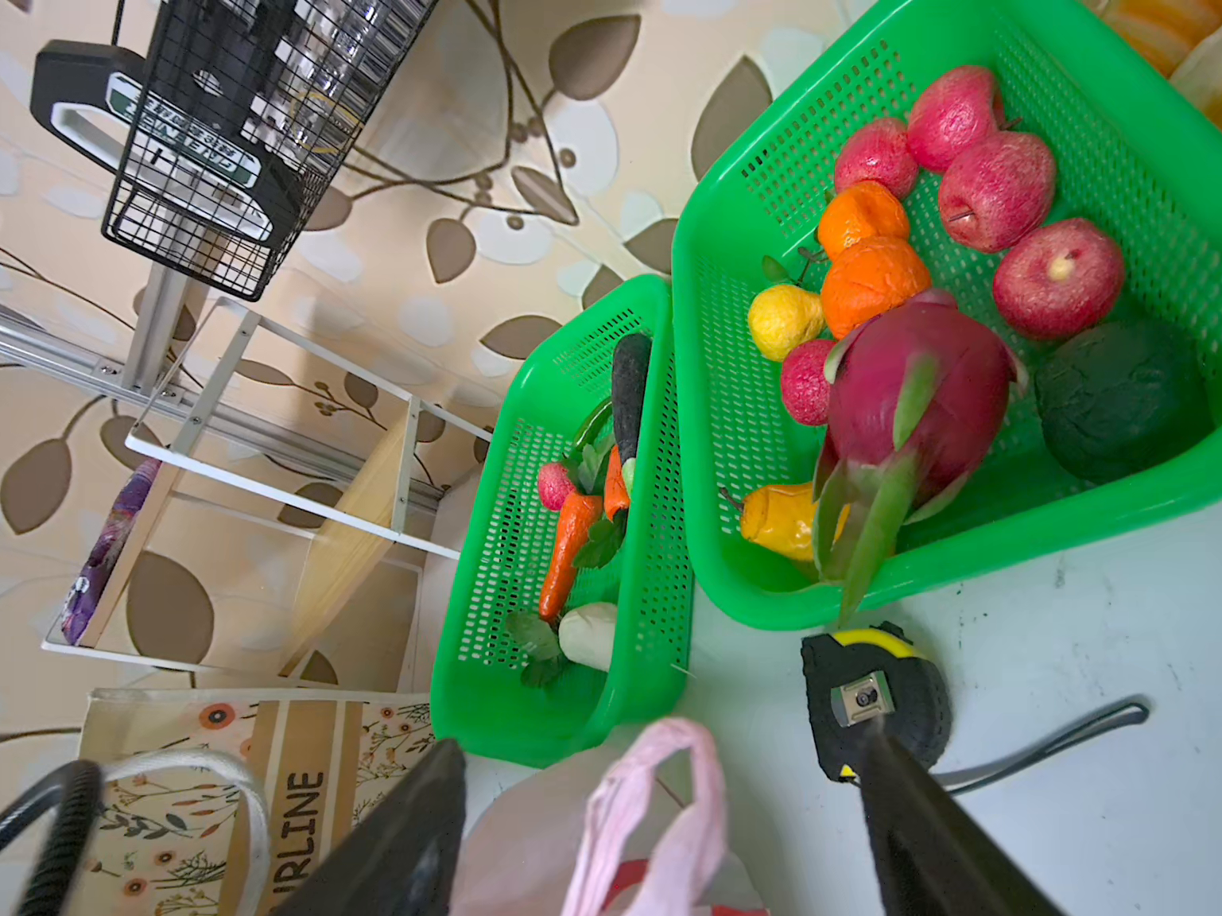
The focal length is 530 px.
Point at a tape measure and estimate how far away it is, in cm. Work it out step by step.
Position in the image: (870, 684)
Edge pixels: (809, 713), (945, 688)
Size in the image = √((945 − 809)² + (713 − 688)²) = 138 px
True size ≈ 7.0 cm
Distance = focal length × true size / size in the image = 530 × 7.0 / 138 = 26.9 cm
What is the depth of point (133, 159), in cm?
33.1
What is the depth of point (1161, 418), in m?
0.203
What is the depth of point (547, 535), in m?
0.576
